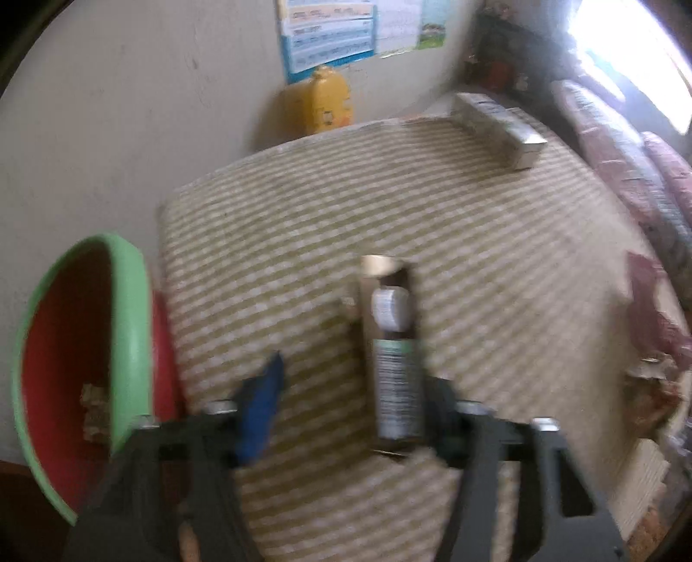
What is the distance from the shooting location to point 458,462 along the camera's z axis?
6.3 cm

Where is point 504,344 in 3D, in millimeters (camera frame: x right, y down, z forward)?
(94, 32, 137)

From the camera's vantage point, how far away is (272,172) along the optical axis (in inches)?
7.95

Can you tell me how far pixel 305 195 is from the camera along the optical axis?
0.19 m

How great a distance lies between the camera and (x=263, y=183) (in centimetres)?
19.6

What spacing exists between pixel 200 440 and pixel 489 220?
0.717 feet

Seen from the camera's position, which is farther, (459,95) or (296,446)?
(459,95)

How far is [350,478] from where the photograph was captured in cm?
10.6

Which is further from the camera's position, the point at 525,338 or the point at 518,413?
the point at 525,338

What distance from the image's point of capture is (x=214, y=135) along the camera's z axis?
1.242ft

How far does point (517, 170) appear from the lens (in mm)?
215

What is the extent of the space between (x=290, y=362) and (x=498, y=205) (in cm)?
19.8

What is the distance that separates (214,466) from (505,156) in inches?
12.36

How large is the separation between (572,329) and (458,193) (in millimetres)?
140

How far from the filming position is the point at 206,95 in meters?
0.31

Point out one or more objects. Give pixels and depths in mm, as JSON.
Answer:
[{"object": "dark torn cigarette pack", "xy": [393, 346], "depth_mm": 94}]

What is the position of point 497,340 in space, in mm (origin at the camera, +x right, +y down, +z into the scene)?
(89, 29, 138)

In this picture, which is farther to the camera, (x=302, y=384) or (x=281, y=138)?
(x=281, y=138)
